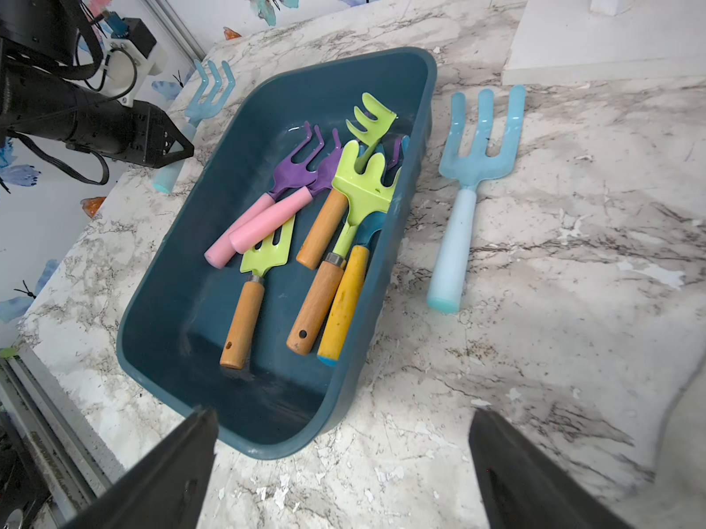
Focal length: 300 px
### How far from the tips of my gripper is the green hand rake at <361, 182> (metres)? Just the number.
0.224

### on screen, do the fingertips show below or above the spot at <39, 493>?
above

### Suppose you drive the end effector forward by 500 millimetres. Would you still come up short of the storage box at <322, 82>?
no

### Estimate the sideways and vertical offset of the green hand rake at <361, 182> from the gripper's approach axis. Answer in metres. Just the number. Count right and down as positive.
0.023, -0.025

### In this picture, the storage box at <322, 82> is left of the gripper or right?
left

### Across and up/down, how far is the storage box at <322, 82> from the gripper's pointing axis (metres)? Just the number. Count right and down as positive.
-0.018, -0.108

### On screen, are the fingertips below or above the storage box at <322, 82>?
below

